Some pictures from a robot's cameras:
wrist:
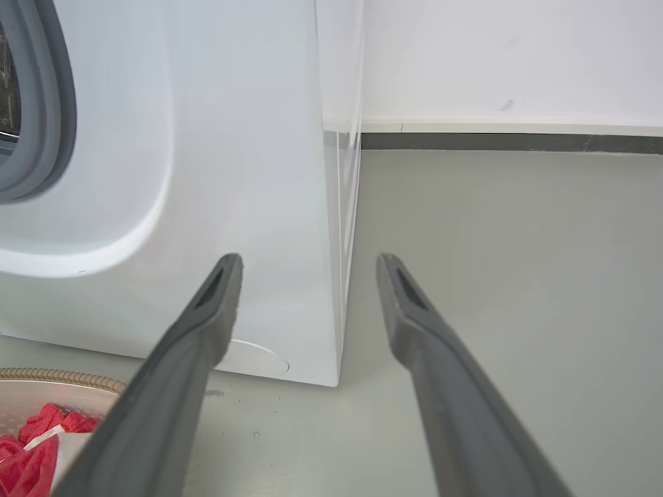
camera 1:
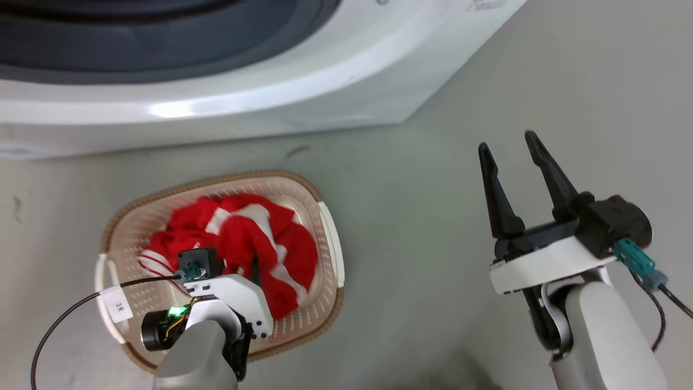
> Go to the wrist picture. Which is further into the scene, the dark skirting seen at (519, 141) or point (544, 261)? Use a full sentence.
From the camera's viewpoint, the farther of the dark skirting seen at (519, 141) and point (544, 261) is the dark skirting seen at (519, 141).
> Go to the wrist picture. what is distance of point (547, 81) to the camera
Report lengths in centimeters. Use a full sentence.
Along the camera's viewing axis, point (547, 81) is 68 centimetres out.
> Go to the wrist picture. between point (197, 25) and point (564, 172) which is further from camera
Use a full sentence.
Depth comparison of point (197, 25) and point (564, 172): the farther is point (564, 172).
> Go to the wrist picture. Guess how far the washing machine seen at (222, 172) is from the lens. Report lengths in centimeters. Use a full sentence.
The estimated depth of the washing machine seen at (222, 172) from the camera is 19 centimetres.
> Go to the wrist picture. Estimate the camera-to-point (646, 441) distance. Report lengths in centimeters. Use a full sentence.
The estimated depth of point (646, 441) from the camera is 41 centimetres.
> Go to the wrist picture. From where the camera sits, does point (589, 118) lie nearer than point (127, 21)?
no
